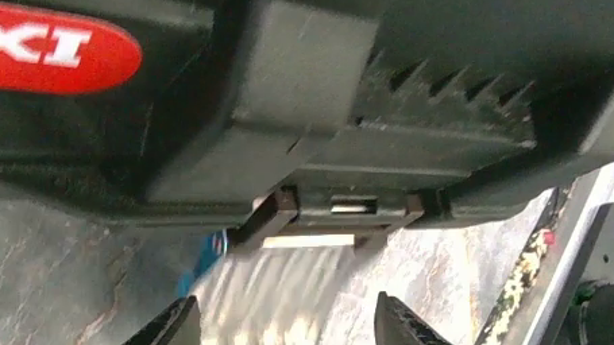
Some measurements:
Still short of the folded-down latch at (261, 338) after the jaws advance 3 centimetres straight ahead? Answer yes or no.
Yes.
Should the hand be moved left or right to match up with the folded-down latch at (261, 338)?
Left.
